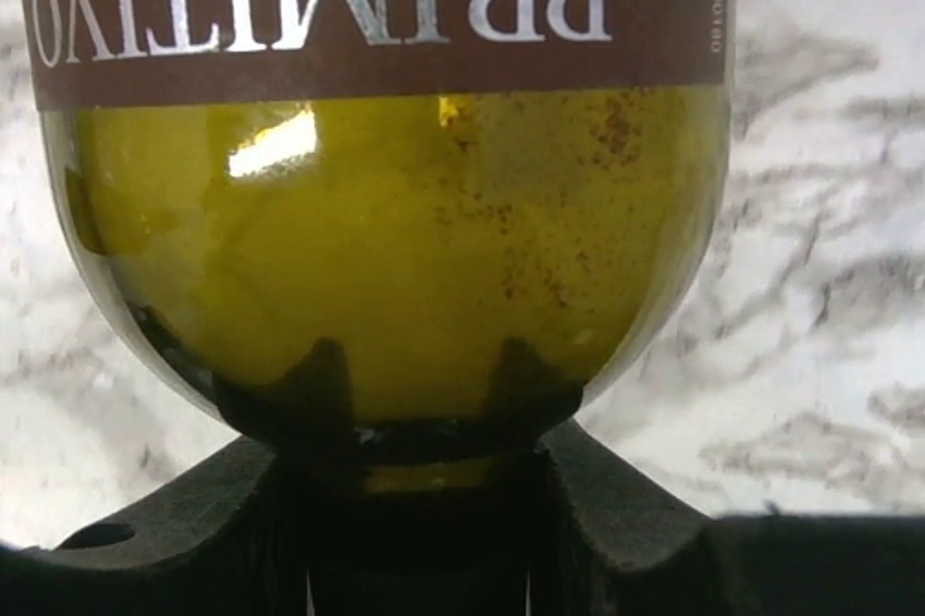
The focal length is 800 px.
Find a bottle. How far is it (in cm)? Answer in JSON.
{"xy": [377, 39], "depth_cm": 6.9}
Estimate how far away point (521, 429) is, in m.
0.092
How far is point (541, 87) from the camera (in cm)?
7.3
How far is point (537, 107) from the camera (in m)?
0.074
